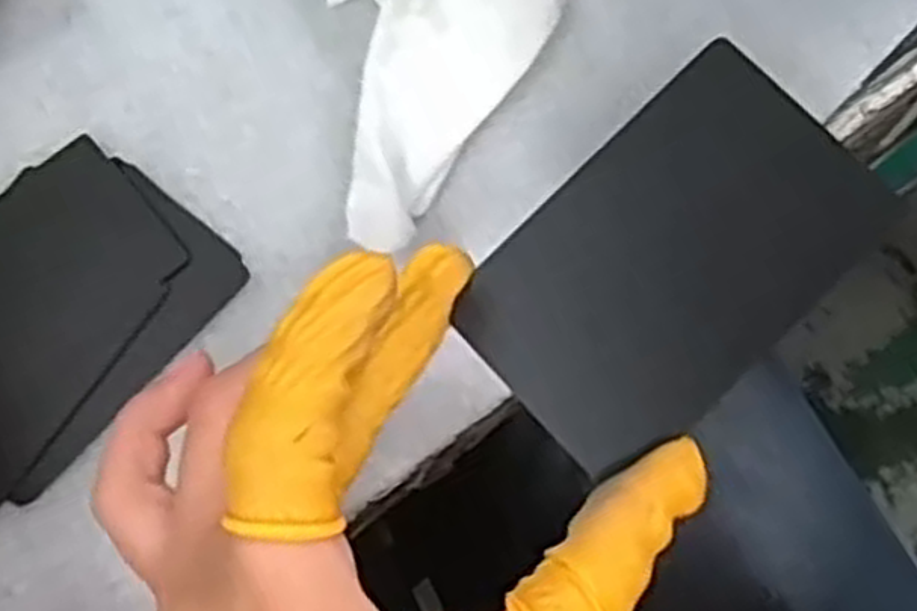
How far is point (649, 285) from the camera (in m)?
0.230
